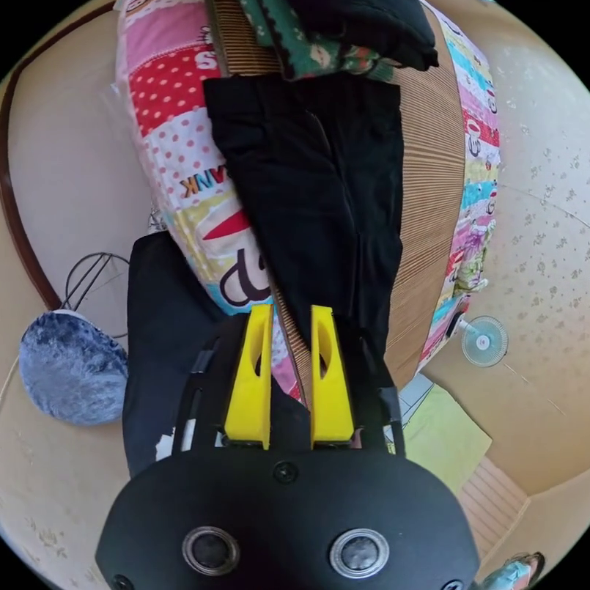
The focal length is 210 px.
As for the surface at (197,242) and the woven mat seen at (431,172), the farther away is the woven mat seen at (431,172).
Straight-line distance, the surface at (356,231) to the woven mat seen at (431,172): 35.6 cm.
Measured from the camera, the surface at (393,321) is 63.3 cm away.
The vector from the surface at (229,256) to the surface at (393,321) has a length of 57.2 cm.
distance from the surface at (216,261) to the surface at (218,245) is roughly 2.1 cm
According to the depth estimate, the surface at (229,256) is 26.0 cm from the camera.
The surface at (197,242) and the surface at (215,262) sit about 3.5 cm from each other.
